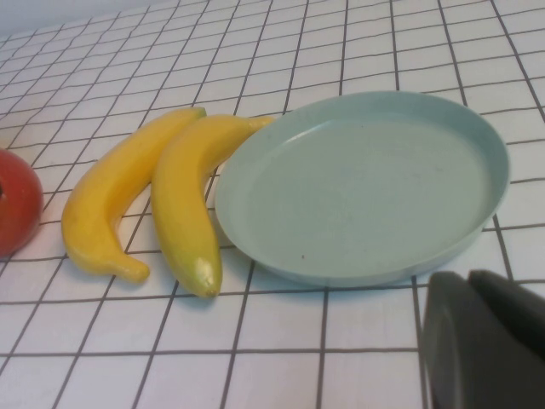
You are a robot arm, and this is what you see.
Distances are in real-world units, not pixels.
How far is pixel 354,63 from pixel 532,138?
~19 centimetres
How far is pixel 22,299 from pixel 474,95?
~35 centimetres
How far is pixel 226,325 from pixel 49,209?
~20 centimetres
How far is pixel 354,63 from me, looking through this camera?
~47 centimetres
Along the optical axis, what's the offset from pixel 532,138 to pixel 437,53?
~11 centimetres
Looking from the camera, how much further away is pixel 49,209 than pixel 22,299?
~6 centimetres
Where along the depth axis is pixel 226,325, counting from the camera?
~28 centimetres
